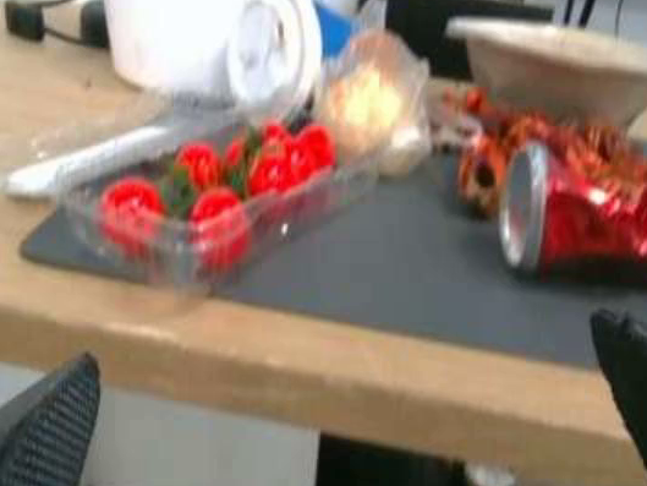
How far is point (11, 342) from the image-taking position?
0.24 m

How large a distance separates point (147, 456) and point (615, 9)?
258.1 cm

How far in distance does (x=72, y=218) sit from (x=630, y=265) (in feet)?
0.90

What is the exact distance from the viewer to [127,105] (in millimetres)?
454

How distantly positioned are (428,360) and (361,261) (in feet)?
0.24

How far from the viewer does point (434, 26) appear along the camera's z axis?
70.7 cm

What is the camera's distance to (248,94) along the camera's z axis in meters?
0.45

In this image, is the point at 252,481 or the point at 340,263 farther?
the point at 252,481

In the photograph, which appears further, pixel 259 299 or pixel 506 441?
pixel 259 299

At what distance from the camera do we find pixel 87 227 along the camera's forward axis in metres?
0.26

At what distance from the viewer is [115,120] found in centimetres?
41.9

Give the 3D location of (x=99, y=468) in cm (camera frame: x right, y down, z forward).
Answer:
(-41.3, 31.3, 106.3)

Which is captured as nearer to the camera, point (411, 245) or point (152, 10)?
point (411, 245)

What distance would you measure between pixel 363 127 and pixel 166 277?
0.609 ft

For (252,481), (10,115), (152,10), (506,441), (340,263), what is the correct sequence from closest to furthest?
1. (506,441)
2. (340,263)
3. (10,115)
4. (152,10)
5. (252,481)

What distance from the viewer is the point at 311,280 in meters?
0.28

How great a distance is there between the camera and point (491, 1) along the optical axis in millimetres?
697

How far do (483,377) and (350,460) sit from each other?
1.00 m

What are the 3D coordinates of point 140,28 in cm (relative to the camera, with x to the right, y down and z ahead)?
(-14.9, -12.9, 48.7)

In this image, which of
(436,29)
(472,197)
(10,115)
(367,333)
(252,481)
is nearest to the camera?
(367,333)

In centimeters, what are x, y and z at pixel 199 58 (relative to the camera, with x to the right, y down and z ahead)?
(-9.9, -11.0, 48.6)

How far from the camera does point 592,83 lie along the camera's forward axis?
492 millimetres

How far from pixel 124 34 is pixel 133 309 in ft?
1.01
